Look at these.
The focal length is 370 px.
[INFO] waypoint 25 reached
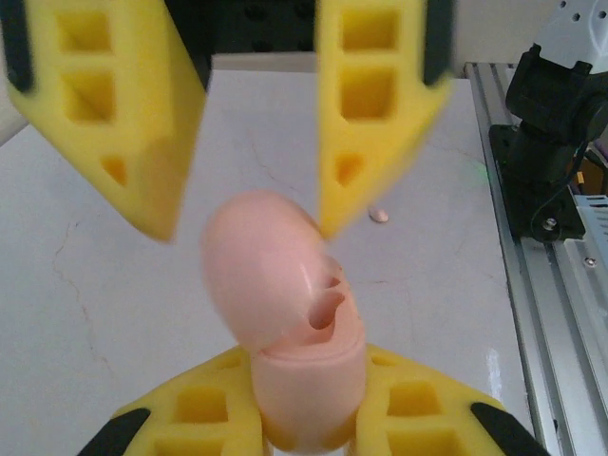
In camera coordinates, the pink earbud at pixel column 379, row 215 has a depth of 42.0 cm.
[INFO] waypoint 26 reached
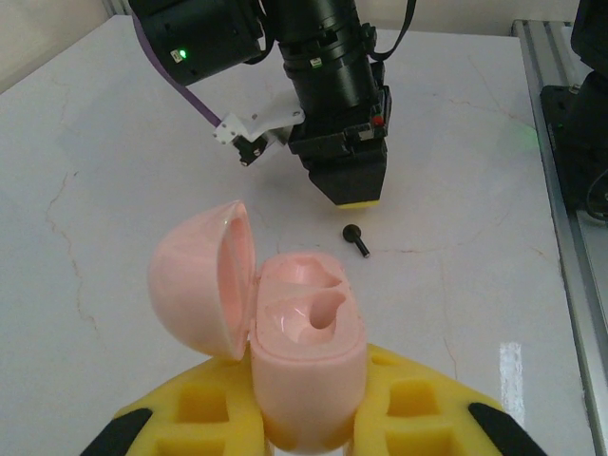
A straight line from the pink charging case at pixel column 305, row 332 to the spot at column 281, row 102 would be 26.6 cm long.
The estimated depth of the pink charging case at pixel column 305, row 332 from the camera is 6.9 cm.
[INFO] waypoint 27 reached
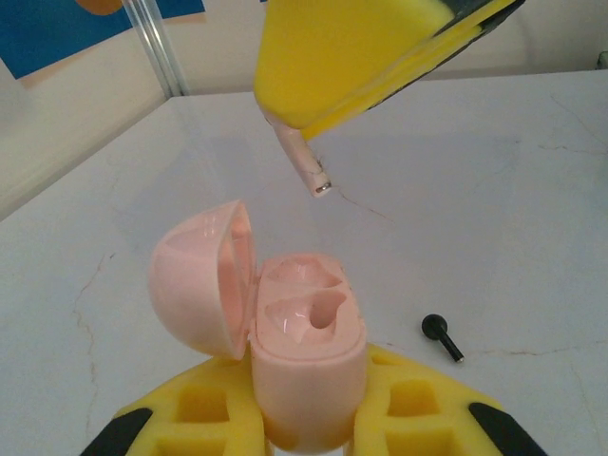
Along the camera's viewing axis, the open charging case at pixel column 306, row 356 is 5.8 cm out.
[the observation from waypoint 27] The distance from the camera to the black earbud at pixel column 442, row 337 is 22.7 cm.
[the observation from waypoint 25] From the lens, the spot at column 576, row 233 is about 37.6 cm away.
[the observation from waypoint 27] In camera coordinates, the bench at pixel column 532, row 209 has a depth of 30.6 cm.
